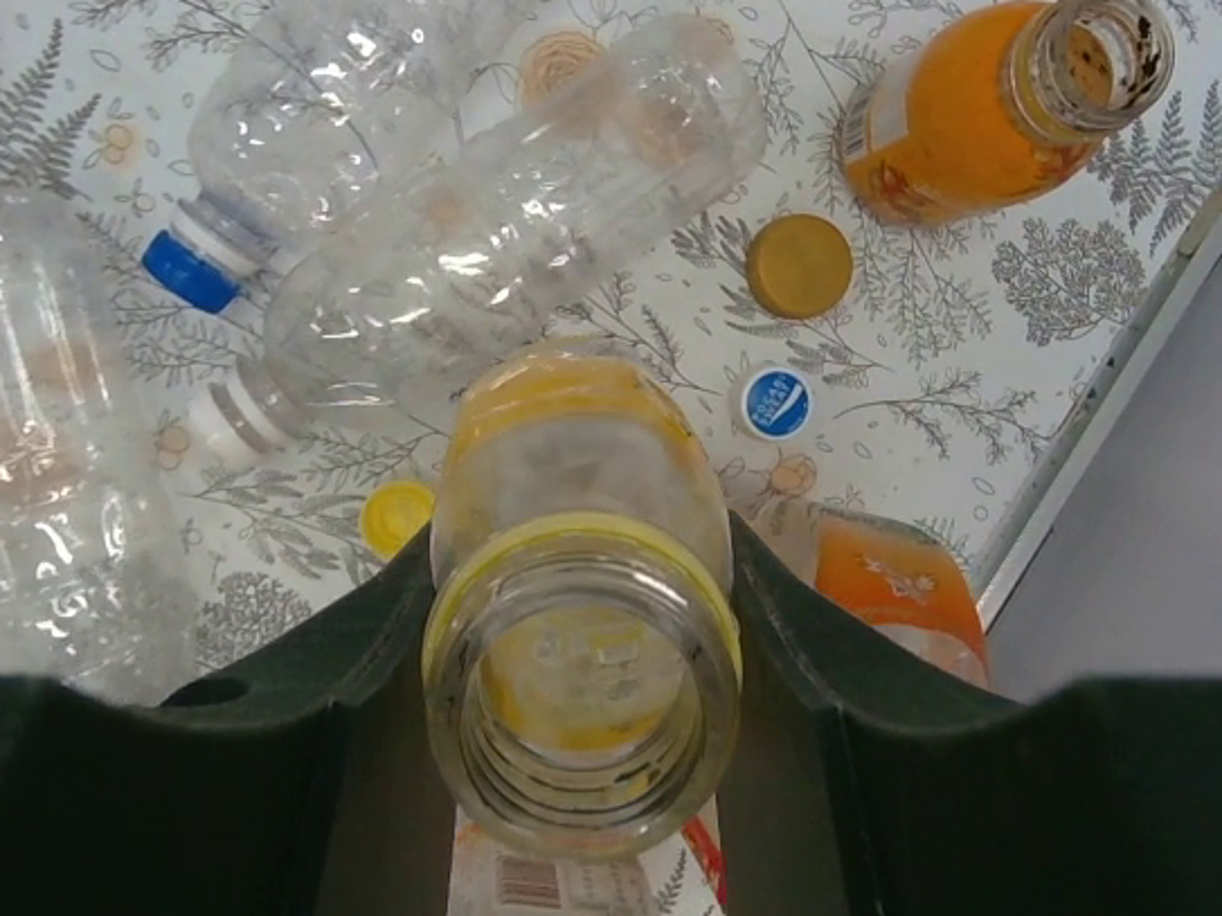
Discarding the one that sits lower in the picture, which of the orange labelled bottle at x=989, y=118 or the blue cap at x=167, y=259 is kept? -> The orange labelled bottle
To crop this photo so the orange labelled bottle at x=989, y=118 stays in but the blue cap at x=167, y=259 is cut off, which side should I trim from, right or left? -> Left
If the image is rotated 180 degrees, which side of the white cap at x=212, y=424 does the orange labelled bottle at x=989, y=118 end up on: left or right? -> Left
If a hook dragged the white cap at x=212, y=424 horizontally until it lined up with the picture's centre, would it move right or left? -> Right
